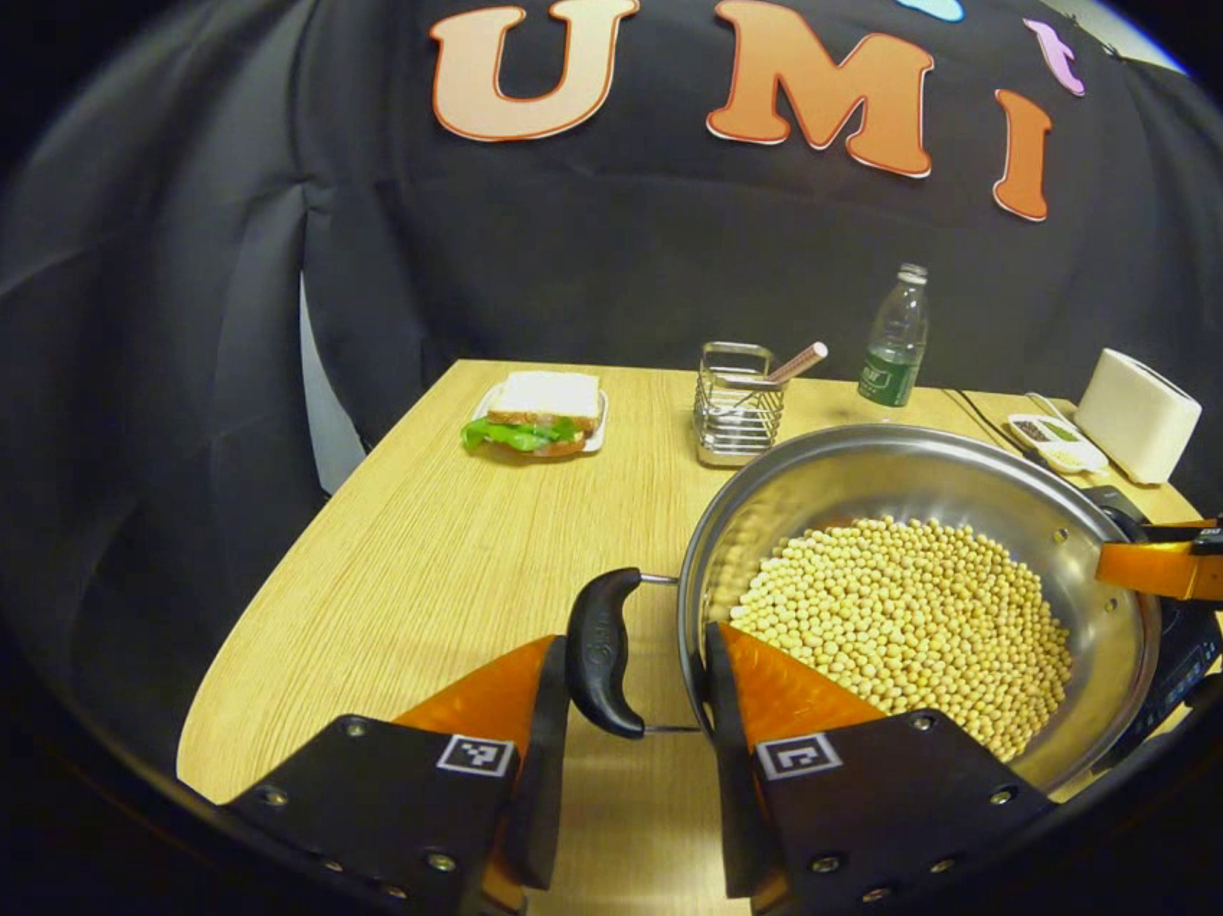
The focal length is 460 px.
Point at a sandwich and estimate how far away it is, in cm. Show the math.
Pixel: (539, 419)
Edge pixels: (484, 414), (601, 414)
Span in pixels = 601 - 484 = 117 px
Physical span ~ 11.2 cm
Depth = focal length * physical span / span in pixels = 460 * 11.2 / 117 = 44.0 cm
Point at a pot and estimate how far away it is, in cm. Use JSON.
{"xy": [846, 474], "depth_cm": 24.9}
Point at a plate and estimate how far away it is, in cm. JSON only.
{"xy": [597, 438], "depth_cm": 46.9}
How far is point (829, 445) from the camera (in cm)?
23.9
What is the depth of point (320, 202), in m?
0.545
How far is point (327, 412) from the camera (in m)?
0.742
